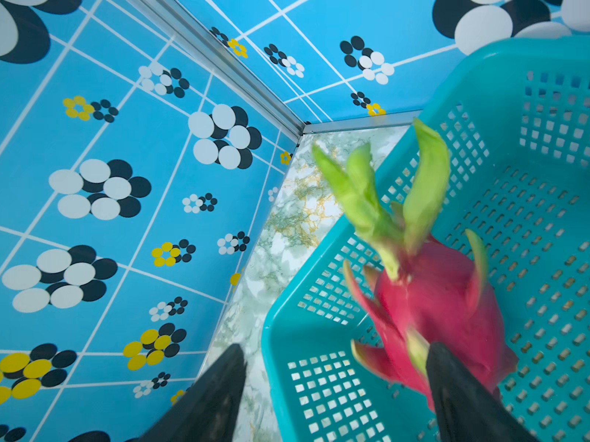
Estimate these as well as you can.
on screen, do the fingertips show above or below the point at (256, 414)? above
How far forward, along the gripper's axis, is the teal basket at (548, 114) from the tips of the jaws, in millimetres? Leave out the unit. 165
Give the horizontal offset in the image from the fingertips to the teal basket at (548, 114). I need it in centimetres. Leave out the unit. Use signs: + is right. +18.5
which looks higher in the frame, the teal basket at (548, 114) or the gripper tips the teal basket at (548, 114)
